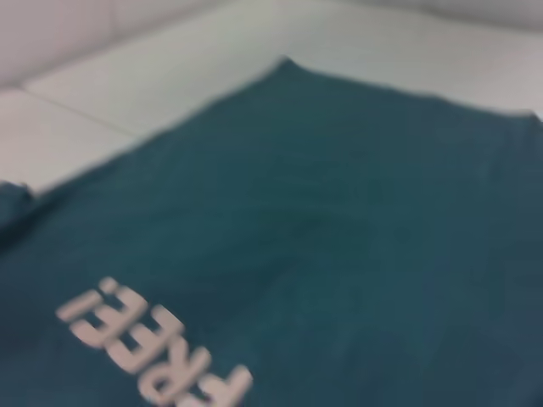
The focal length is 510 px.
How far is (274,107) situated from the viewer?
2.257 feet

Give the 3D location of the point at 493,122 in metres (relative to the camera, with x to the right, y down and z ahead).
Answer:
(0.257, -0.099, 0.616)

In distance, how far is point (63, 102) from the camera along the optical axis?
755 mm

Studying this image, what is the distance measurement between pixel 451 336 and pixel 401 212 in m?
0.148

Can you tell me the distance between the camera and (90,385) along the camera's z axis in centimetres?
36.3

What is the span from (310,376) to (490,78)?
1.765 feet

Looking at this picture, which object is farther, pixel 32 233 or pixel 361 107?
pixel 361 107

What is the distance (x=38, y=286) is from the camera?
44.8cm

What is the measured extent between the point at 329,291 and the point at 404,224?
0.111 m

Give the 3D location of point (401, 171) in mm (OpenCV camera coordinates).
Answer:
(132, -36, 545)

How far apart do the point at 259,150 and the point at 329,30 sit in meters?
0.416

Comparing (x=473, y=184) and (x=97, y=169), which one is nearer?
(x=473, y=184)

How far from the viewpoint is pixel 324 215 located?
1.621ft

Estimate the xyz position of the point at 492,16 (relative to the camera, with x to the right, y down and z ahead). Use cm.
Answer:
(36.6, -32.1, 88.1)

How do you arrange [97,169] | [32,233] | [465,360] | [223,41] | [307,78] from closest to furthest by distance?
1. [465,360]
2. [32,233]
3. [97,169]
4. [307,78]
5. [223,41]

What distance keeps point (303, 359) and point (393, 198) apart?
209 millimetres

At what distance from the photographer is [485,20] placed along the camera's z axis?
0.890 metres

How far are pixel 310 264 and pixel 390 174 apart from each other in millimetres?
162

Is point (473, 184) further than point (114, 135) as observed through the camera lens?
No

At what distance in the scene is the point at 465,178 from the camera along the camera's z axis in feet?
1.728

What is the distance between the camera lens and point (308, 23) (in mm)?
954

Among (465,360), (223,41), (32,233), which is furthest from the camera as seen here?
(223,41)

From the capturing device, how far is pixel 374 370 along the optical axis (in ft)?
1.155
